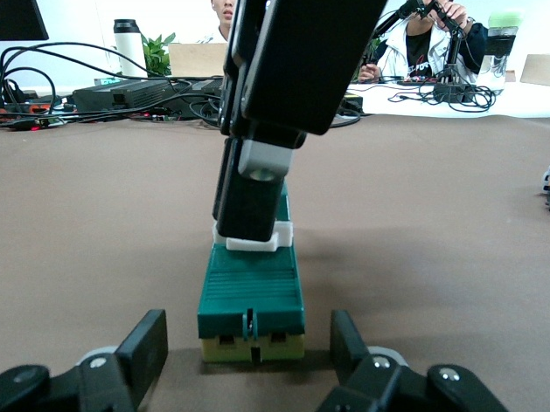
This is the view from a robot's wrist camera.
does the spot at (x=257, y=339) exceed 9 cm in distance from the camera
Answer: Yes
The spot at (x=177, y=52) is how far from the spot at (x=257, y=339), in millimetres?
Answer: About 1120 mm
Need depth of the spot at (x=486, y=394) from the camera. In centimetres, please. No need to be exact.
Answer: About 9 cm
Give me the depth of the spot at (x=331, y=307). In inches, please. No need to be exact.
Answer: About 7 in
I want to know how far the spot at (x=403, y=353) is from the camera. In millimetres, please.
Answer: About 150 mm
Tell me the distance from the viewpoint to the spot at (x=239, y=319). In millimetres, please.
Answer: About 136 mm
